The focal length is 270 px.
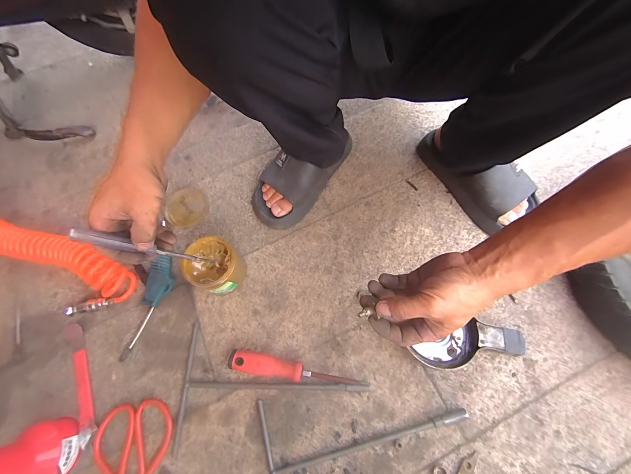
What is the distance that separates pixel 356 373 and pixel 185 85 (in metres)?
0.452

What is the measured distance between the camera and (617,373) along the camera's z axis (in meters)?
0.384

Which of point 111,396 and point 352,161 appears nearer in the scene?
point 111,396

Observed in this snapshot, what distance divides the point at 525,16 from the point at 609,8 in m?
0.052

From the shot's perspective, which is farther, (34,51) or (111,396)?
(34,51)

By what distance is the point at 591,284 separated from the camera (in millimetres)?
403

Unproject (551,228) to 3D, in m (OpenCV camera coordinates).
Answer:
(0.206, -0.007, 0.238)

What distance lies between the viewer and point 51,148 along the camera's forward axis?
2.052 feet

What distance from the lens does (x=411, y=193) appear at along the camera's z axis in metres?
0.527

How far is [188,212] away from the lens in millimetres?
538

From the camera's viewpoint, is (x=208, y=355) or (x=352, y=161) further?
(x=352, y=161)

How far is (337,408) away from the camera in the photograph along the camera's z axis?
1.303ft

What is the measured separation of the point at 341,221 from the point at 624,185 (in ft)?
1.175

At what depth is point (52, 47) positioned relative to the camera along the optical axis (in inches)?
30.82

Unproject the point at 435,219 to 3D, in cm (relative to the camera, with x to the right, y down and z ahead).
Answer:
(22.1, -3.2, 50.2)

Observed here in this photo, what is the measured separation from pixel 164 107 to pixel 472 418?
0.572 meters

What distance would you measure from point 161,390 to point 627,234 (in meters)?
0.576

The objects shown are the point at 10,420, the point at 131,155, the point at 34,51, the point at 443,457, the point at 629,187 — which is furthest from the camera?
the point at 34,51

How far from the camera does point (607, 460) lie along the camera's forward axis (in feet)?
1.161

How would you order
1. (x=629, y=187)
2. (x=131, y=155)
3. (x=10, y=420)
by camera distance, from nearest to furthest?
(x=629, y=187), (x=131, y=155), (x=10, y=420)

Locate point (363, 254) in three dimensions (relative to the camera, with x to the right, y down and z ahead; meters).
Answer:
(0.085, 0.031, 0.487)

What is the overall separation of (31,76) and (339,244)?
0.973 meters

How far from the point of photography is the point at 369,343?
1.408ft
